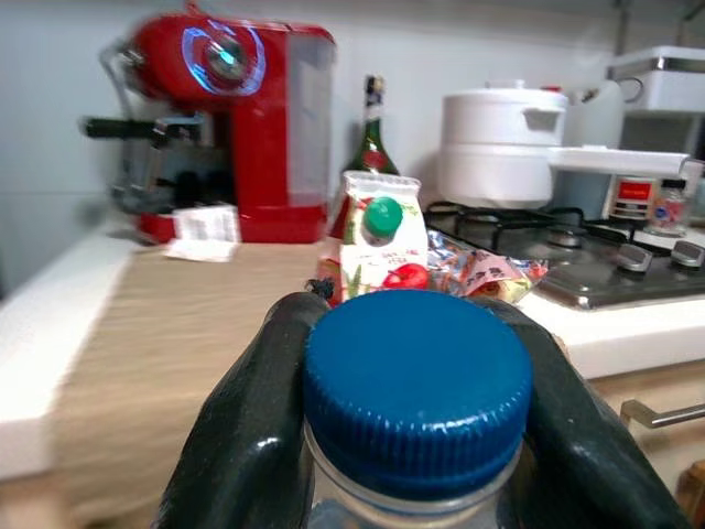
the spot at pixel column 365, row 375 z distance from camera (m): 0.061
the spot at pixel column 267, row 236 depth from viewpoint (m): 0.600
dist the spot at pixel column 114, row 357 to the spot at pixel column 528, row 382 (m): 0.309
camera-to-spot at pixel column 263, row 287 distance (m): 0.446
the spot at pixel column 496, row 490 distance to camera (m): 0.062
